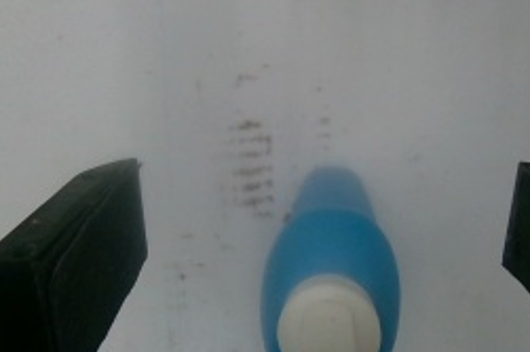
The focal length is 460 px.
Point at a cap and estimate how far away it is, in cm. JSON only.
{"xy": [328, 327], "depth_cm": 13.6}
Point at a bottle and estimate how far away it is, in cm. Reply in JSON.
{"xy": [330, 258], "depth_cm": 15.9}
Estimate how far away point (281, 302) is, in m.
0.154
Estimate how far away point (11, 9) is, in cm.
35.1
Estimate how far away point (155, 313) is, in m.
0.351
